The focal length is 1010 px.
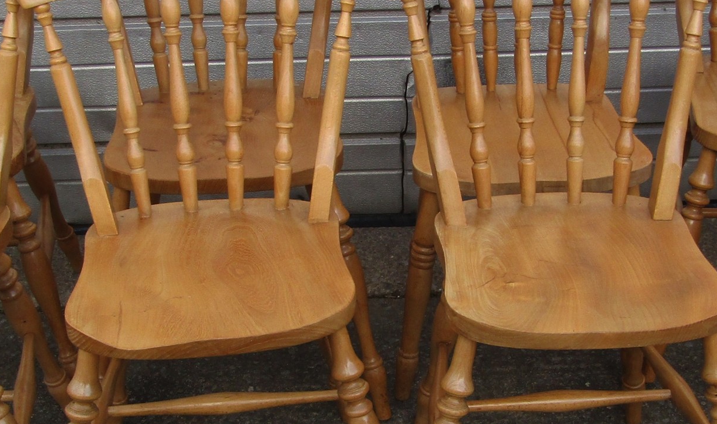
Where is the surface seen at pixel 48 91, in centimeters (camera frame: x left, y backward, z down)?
(87, -287, -34)

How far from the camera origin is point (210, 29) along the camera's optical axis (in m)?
2.82

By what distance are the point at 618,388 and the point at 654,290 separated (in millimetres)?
784

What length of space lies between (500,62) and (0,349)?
1573mm

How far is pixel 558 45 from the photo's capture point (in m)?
2.30

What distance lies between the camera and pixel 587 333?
1.58 metres

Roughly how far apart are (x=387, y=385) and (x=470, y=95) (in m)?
0.92

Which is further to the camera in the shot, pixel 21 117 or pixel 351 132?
pixel 351 132

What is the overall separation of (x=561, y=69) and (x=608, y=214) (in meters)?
0.98

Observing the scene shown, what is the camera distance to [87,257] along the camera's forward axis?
185cm

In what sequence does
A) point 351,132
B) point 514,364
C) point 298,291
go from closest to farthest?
point 298,291 < point 514,364 < point 351,132

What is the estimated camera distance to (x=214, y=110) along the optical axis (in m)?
2.35

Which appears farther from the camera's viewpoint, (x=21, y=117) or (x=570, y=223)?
(x=21, y=117)

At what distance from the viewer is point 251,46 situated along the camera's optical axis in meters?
2.83

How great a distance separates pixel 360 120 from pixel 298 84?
318 mm

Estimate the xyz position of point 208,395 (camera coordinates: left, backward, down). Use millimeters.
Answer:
(283, -1920, 347)

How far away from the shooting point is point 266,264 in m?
1.80

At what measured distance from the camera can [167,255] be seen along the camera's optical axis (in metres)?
1.84

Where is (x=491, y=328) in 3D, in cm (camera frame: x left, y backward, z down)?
(-21, -161, 19)

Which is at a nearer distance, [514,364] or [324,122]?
[324,122]

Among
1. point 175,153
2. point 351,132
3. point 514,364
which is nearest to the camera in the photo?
point 175,153

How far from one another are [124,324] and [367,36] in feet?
4.63

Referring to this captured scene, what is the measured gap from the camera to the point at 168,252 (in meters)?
1.85
